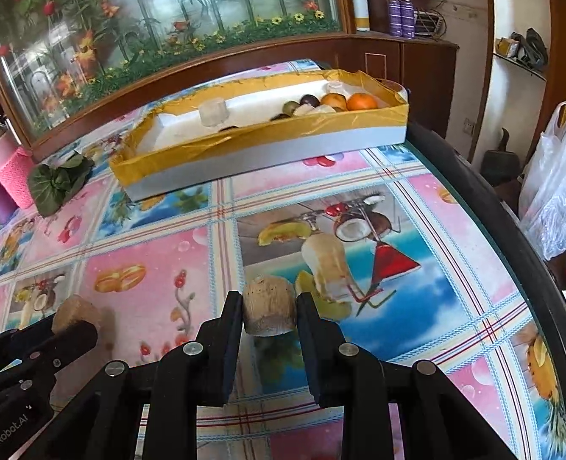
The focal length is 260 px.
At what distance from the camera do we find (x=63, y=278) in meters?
0.179

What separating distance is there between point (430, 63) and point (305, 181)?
51.65 inches

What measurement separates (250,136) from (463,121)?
150.8 cm

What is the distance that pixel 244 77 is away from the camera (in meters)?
0.393

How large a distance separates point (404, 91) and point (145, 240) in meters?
1.125

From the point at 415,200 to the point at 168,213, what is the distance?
0.207 meters

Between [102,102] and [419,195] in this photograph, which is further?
[102,102]

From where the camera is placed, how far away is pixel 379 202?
0.188m

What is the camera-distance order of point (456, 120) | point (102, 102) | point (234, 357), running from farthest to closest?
point (456, 120)
point (102, 102)
point (234, 357)

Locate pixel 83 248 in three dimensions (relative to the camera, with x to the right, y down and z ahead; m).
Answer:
(-0.197, 0.018, 0.202)

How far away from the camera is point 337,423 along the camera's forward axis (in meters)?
0.098

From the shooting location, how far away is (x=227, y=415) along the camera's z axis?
0.106 meters

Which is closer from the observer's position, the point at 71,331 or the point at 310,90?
the point at 71,331

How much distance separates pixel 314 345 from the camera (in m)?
0.083

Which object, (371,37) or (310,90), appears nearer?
(310,90)

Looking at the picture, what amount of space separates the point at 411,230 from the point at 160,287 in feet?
0.586

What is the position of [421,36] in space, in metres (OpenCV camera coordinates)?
(0.718, -0.970, 0.902)

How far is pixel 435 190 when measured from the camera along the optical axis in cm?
18.9

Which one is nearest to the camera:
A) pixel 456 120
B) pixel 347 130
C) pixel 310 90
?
pixel 347 130

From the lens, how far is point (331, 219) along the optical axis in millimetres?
184

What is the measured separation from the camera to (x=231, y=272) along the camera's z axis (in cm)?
16.6

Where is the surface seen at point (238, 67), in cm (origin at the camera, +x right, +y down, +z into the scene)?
(-18.8, -71.9, 97.9)

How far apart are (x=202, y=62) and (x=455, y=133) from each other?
142.6 cm
